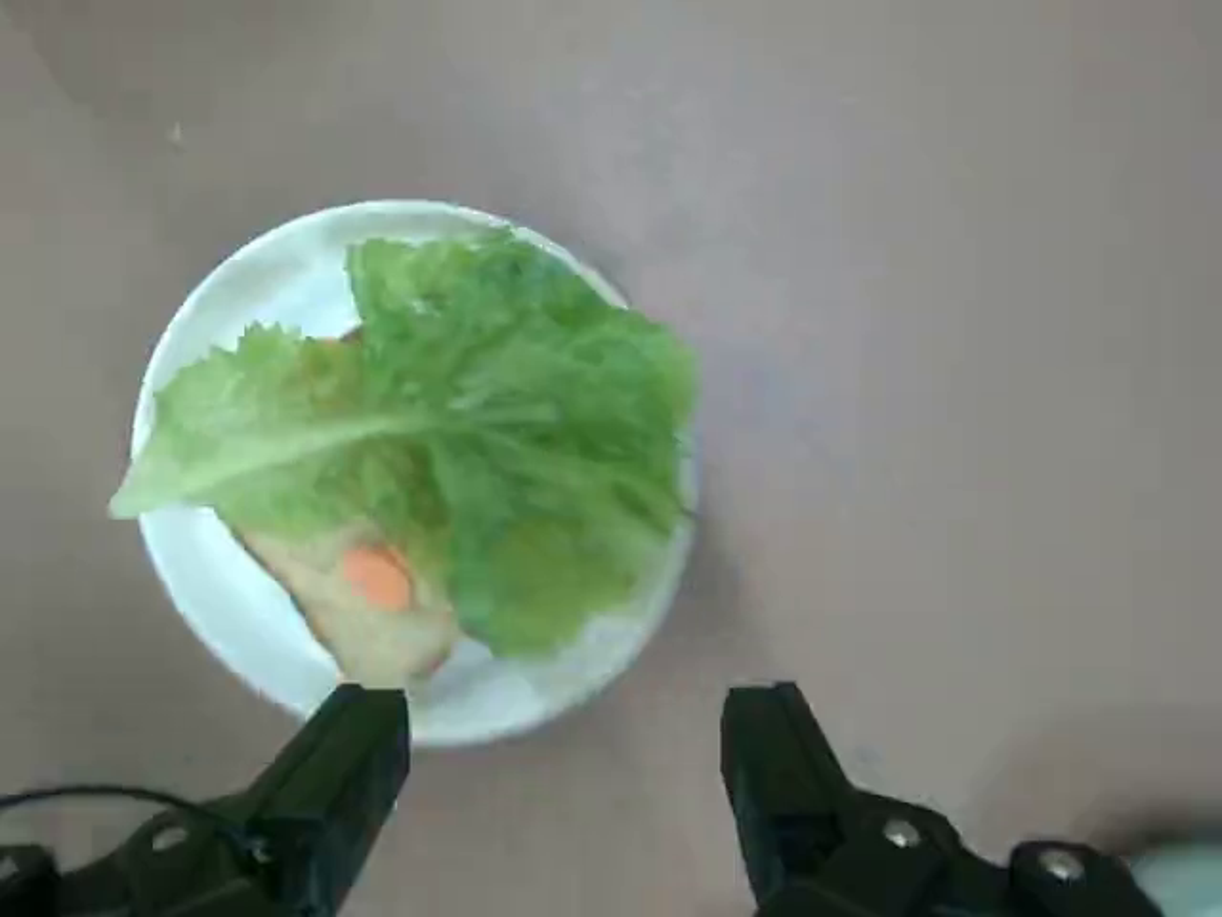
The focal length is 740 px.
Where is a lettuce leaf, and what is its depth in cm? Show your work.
Location: (503, 415)
Edge pixels: (236, 346), (682, 507)
Size in pixels = sqrt((682 - 236)**2 + (507 - 346)**2) = 474 px
Actual size ~ 14.3 cm
Distance from the camera = focal length * actual size / size in pixels = 740 * 14.3 / 474 = 22.3 cm
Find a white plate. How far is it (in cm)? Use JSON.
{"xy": [287, 277], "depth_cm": 23.4}
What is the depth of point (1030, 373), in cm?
25.9
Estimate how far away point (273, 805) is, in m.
0.10
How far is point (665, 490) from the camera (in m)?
0.23
